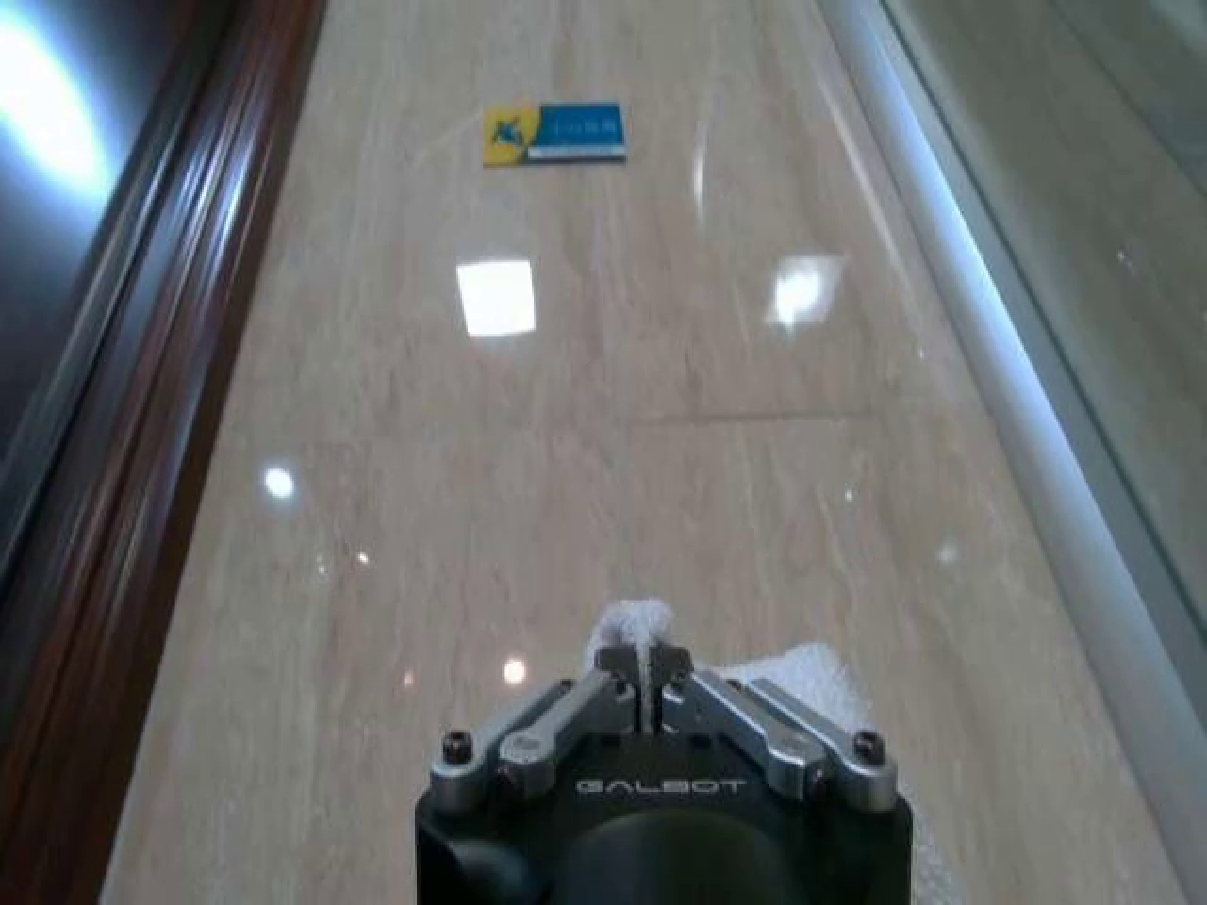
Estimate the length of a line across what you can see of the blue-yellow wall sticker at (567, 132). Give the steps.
Real size ≈ 11.8 cm
Endpoints: (484, 137), (623, 129)
Apparent size = √((623 − 484)² + (137 − 129)²) = 139 px
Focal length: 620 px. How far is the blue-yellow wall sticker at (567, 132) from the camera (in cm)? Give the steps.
Distance = focal length × real size ÷ apparent size = 620 × 11.8 ÷ 139 = 52.6 cm
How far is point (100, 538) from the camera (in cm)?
32.1
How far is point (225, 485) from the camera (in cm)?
35.6
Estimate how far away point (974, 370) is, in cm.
40.8
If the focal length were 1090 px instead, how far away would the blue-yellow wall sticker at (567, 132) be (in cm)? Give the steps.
Distance = focal length × real size ÷ apparent size = 1090 × 11.8 ÷ 139 = 92.5 cm
